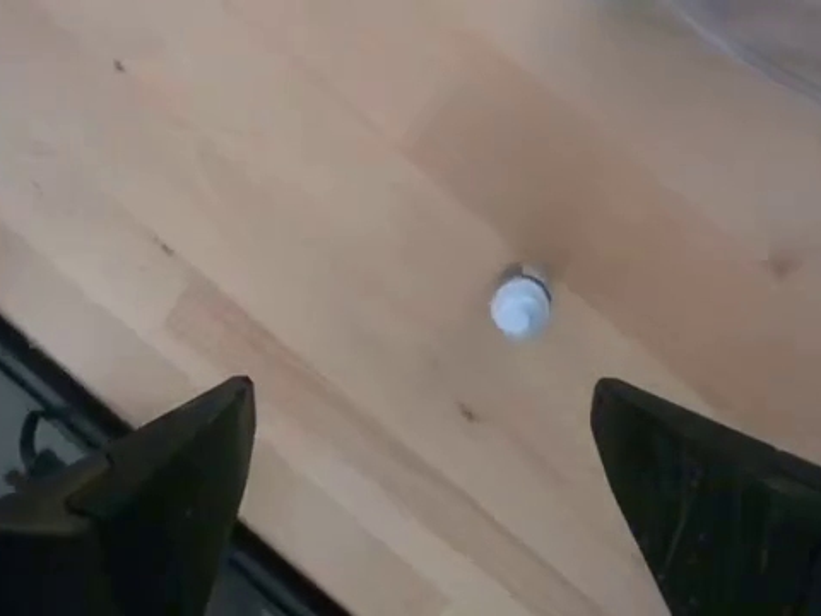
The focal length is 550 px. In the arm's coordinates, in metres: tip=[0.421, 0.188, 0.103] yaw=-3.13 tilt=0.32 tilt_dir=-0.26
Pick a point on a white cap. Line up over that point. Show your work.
White cap: at (519, 302)
Going straight down, the gripper lands at: (487, 302)
Error right in the picture ≈ 0.011 m
Error up in the picture ≈ 0.003 m
Picture right, in the arm's axes = (cos(yaw), sin(yaw)) = (cos(-3.13), sin(-3.13)) = (-1.000, -0.012)
Picture up, in the arm's axes = (-sin(yaw), cos(yaw)) = (0.012, -1.000)
Move = error right × picture right + error up × picture up = 0.011 × (-1.000, -0.012) + 0.003 × (0.012, -1.000) = (-0.011, -0.003) m
Target = tip + move = (0.421, 0.188) + (-0.011, -0.003) = (0.410, 0.185) m
Length of the move = √((-0.011)² + (-0.003)²) = 0.011 m
Lined up already (within 0.02 m)? 0.011 < 0.02, so yes
